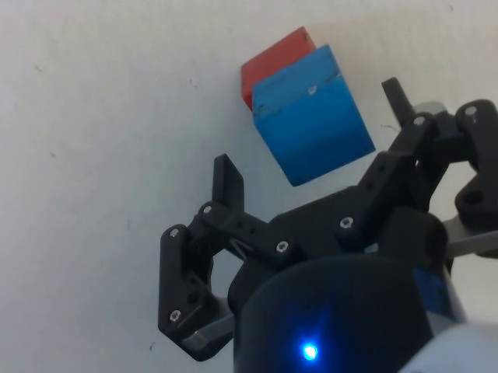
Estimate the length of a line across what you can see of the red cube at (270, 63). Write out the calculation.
True size: about 5.7 cm
Edge pixels: (242, 92), (306, 30)
Size in pixels = sqrt((306 - 242)^2 + (92 - 30)^2) = 89 px
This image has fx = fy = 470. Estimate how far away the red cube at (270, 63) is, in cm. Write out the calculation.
Depth = focal length * true size / size in pixels = 470 * 5.7 / 89 = 30.1 cm
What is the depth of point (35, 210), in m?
0.403
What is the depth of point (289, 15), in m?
0.306
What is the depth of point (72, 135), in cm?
35.9
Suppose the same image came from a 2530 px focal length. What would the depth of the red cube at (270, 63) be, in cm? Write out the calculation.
Depth = focal length * true size / size in pixels = 2530 * 5.7 / 89 = 162.0 cm
